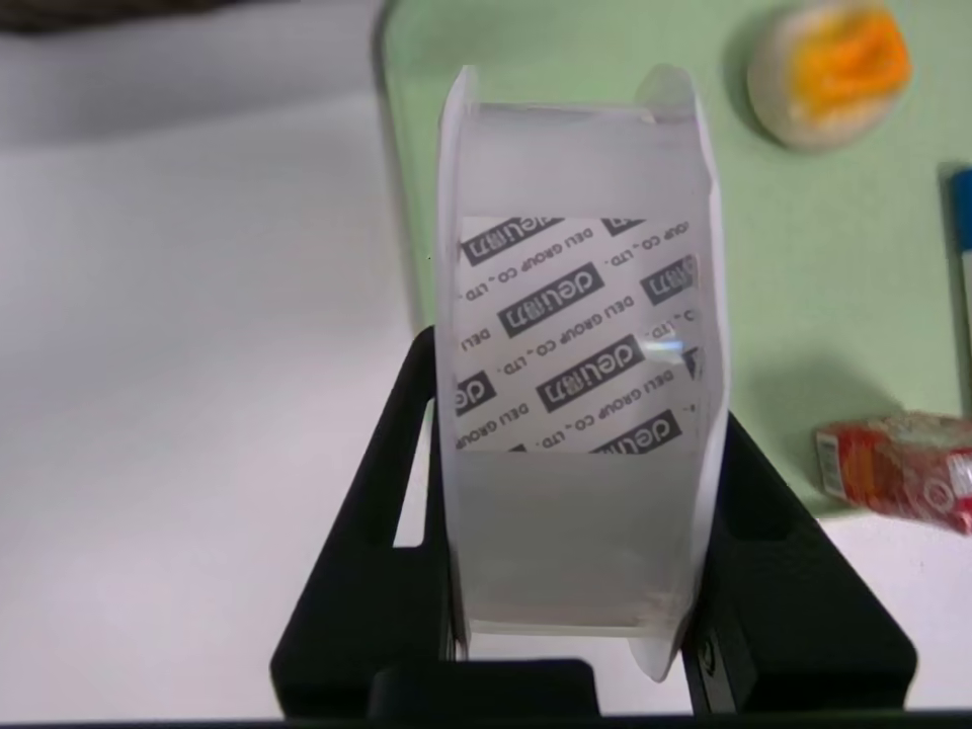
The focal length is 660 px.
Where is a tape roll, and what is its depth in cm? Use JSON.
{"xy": [581, 334], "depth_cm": 8.1}
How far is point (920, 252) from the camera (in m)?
0.302
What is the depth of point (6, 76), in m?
0.295
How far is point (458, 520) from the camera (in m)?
0.086
